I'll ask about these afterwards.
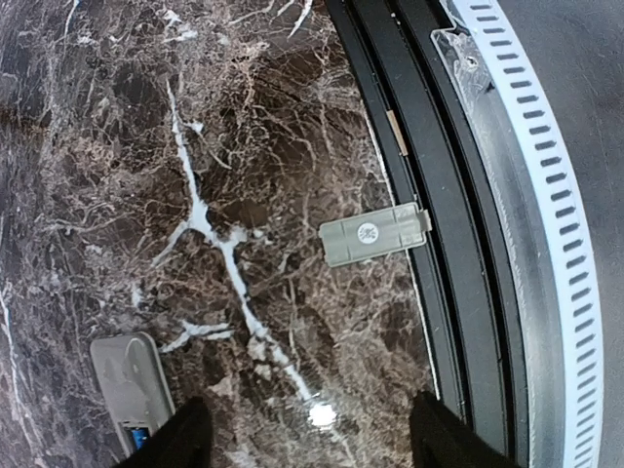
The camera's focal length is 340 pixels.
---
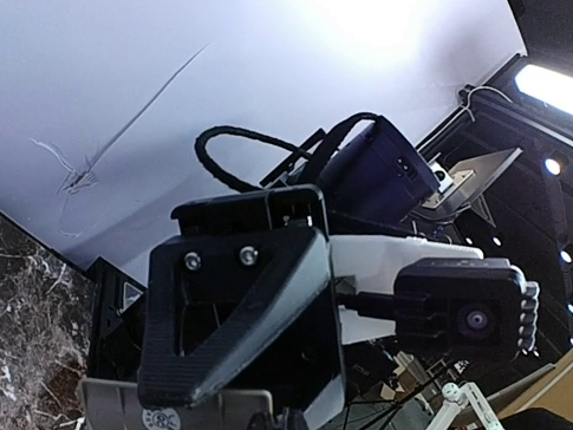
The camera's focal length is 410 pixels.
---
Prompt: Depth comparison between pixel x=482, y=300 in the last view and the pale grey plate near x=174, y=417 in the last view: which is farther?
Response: Of the two, pixel x=482, y=300 in the last view and the pale grey plate near x=174, y=417 in the last view, the farther is pixel x=482, y=300 in the last view.

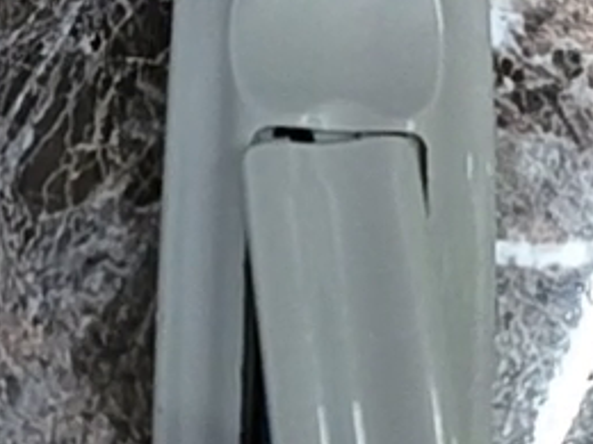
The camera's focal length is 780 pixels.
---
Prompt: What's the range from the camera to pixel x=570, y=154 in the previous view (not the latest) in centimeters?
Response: As far as I can tell, pixel x=570, y=154 in the previous view (not the latest) is 51.4 cm from the camera.

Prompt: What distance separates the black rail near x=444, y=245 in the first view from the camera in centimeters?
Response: Looking through the camera, the black rail near x=444, y=245 in the first view is about 17.6 cm away.

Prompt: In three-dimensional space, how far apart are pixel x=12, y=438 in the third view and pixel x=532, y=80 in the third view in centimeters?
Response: distance from pixel x=12, y=438 in the third view to pixel x=532, y=80 in the third view is roughly 10.7 cm

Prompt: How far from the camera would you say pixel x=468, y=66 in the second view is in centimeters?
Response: The camera's distance to pixel x=468, y=66 in the second view comes out to 72.3 cm.

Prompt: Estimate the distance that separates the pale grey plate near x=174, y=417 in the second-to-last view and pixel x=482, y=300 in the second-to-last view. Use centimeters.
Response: The direct distance between the pale grey plate near x=174, y=417 in the second-to-last view and pixel x=482, y=300 in the second-to-last view works out to 10.8 cm.

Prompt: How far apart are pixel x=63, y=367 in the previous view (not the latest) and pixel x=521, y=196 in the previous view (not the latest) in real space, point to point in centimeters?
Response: The distance separating pixel x=63, y=367 in the previous view (not the latest) and pixel x=521, y=196 in the previous view (not the latest) is roughly 447.2 cm.

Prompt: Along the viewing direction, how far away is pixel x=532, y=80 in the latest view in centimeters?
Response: Pixel x=532, y=80 in the latest view lies at roughly 13.1 cm from the camera.

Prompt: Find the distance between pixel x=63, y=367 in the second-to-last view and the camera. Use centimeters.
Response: As far as I can tell, pixel x=63, y=367 in the second-to-last view is 43.4 cm from the camera.

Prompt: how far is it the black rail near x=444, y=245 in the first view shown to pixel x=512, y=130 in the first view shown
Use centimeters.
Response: The distance from the black rail near x=444, y=245 in the first view shown to pixel x=512, y=130 in the first view shown is 8.6 cm.

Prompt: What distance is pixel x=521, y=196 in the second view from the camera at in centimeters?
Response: The depth of pixel x=521, y=196 in the second view is 388.3 cm.

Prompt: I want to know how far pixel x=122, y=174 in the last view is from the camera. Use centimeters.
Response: Pixel x=122, y=174 in the last view sits 12.5 cm from the camera.

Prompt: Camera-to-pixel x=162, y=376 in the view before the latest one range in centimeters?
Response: As far as I can tell, pixel x=162, y=376 in the view before the latest one is 8.9 cm from the camera.

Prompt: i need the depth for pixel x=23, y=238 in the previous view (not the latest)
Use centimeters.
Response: Along the camera's viewing axis, pixel x=23, y=238 in the previous view (not the latest) is 53.1 cm out.

